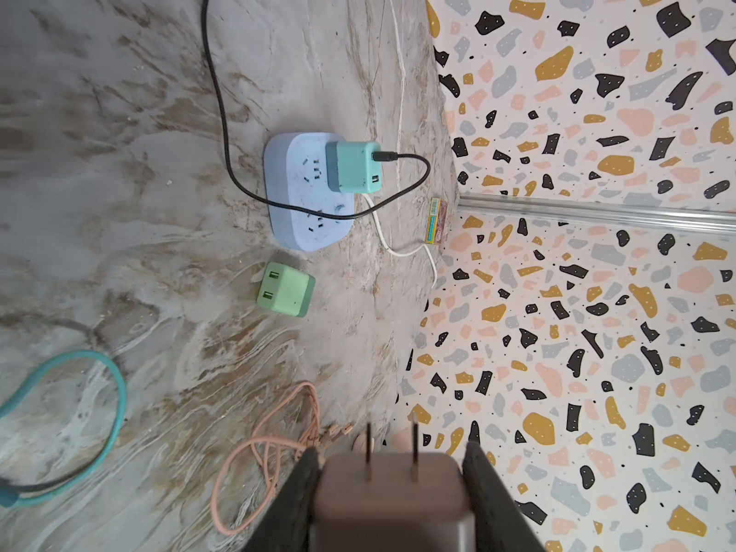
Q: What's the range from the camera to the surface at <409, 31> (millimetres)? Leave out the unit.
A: 441
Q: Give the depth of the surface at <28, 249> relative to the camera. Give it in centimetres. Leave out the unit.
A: 16.3
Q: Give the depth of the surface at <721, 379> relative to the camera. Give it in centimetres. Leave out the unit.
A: 55.3
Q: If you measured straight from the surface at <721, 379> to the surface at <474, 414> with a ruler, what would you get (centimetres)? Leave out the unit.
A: 47.2
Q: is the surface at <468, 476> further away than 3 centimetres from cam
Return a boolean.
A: true
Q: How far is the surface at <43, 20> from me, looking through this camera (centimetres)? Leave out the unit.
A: 15.7
